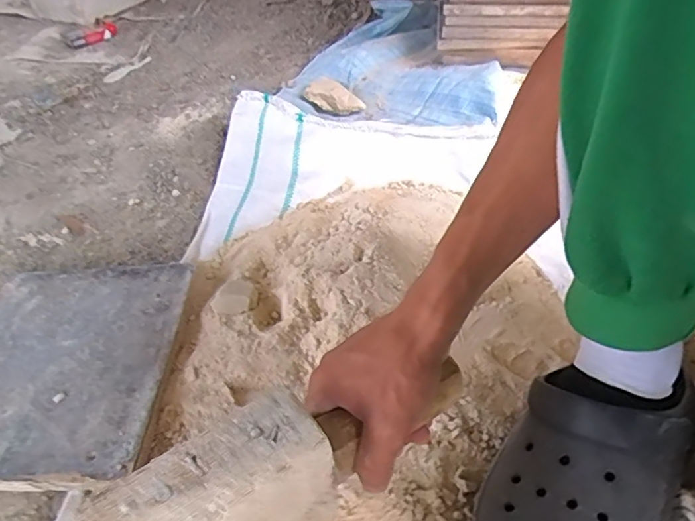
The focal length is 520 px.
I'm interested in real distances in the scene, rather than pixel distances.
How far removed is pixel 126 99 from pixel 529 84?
0.734 meters

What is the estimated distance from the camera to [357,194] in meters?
0.705

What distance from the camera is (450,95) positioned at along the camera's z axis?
32.11 inches

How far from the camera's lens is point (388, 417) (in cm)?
31.2

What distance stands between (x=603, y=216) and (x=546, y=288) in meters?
0.326

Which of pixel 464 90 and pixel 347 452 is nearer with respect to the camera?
pixel 347 452

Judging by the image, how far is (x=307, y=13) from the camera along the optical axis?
1100 millimetres

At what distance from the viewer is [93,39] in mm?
1021

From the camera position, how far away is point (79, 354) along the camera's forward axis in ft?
1.618

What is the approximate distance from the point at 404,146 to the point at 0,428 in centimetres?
56.9

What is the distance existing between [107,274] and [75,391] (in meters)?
0.147

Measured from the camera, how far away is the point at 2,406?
45.9 cm

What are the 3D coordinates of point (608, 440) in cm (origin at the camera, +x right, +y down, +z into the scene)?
(17.7, 12.3, 37.2)

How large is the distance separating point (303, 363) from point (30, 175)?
52.2 centimetres

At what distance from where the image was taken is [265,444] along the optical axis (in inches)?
11.28

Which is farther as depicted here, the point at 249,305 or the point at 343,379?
the point at 249,305

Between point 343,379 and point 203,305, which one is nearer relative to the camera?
point 343,379

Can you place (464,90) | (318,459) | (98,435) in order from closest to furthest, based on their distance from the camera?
(318,459)
(98,435)
(464,90)

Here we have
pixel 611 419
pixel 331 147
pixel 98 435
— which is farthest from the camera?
pixel 331 147

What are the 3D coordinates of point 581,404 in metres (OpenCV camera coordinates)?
(0.166, 0.103, 0.388)

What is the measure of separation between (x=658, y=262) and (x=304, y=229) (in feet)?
1.284

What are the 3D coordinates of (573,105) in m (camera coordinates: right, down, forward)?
(0.109, -0.075, 0.261)

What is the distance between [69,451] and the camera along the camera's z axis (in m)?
0.419
